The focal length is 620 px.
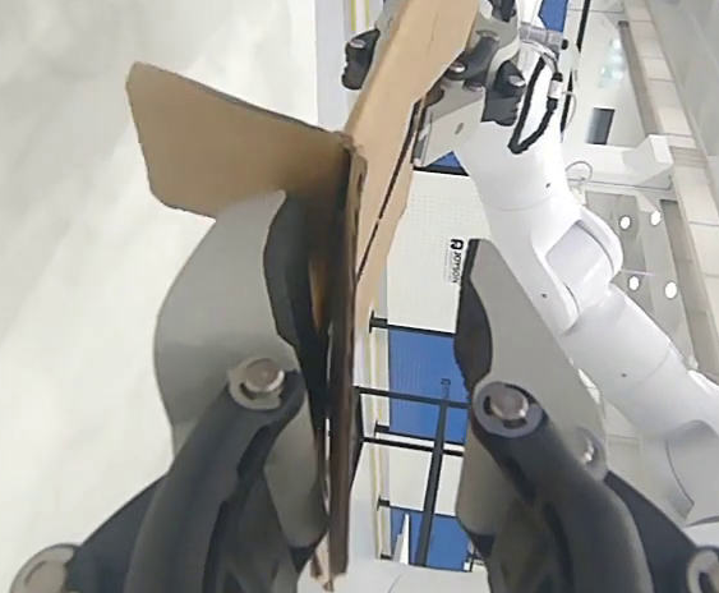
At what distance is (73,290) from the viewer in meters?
0.319

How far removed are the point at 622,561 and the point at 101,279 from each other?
32.6cm

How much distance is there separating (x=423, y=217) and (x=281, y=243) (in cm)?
384.8

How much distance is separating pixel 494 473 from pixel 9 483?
285 millimetres

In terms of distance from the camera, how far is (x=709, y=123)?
6.109m

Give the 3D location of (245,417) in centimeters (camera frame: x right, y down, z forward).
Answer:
(-1.5, 1.6, 8.3)

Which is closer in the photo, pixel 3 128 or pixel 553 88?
pixel 3 128

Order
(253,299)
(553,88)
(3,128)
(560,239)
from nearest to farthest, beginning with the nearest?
(253,299) < (3,128) < (553,88) < (560,239)

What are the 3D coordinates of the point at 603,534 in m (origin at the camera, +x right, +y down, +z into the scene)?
(0.028, 0.027, 0.070)

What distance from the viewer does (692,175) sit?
19.886ft

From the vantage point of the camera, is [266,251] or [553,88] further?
[553,88]

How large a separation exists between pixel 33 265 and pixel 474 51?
22.3 cm

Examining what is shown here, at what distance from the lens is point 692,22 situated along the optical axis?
21.518 feet

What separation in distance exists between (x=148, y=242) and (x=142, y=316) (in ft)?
0.155

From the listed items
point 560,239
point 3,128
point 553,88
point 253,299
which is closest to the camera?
point 253,299

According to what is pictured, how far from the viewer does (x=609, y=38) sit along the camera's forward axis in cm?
665.0

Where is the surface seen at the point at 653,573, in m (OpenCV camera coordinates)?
(0.035, 0.033, 0.072)

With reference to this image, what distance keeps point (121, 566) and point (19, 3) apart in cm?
25.3

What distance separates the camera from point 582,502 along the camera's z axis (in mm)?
73

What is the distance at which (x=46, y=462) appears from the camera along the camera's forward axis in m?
0.320

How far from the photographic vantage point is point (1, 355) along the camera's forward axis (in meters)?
0.276

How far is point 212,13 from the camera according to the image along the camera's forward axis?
0.412 meters
